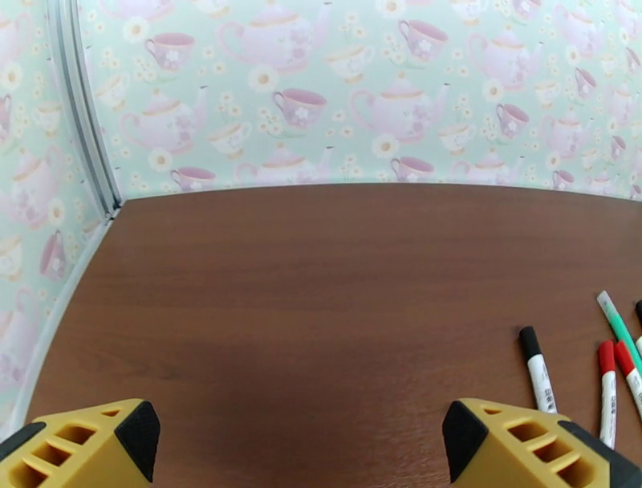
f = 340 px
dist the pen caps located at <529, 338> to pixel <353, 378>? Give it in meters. 0.16
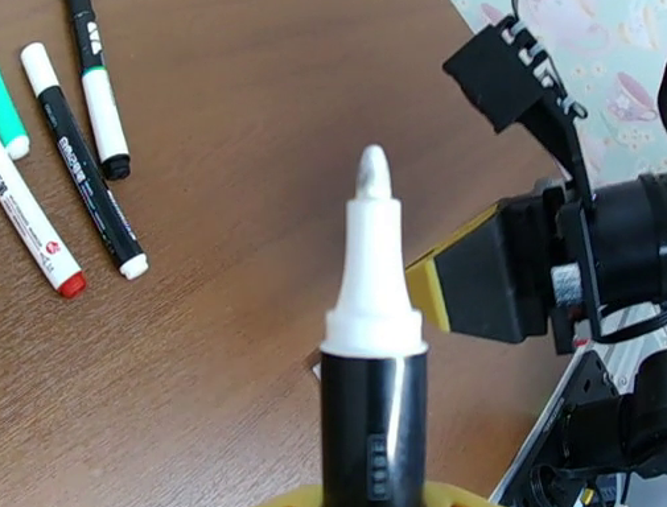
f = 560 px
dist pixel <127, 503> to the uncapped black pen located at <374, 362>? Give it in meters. 0.22
